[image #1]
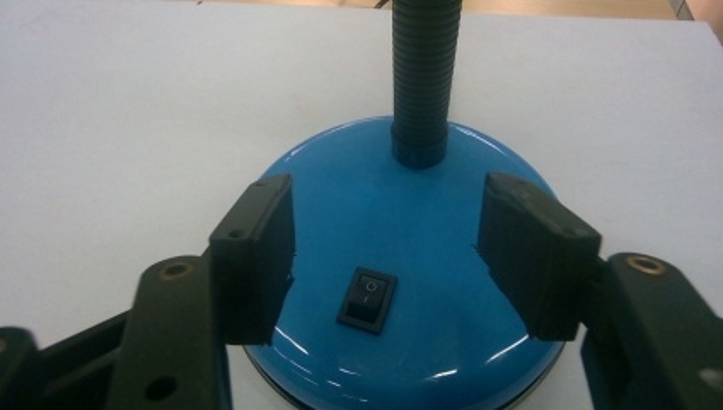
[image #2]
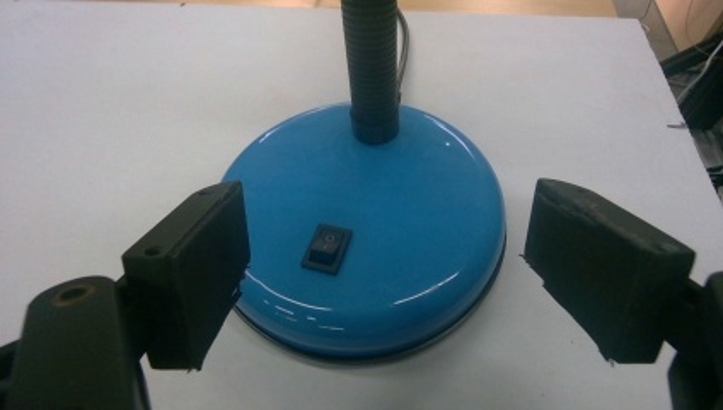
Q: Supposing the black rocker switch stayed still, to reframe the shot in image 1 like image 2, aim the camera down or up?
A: down
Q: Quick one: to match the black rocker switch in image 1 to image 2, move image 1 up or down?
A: up
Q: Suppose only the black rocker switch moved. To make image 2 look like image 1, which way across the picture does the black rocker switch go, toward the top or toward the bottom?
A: toward the bottom
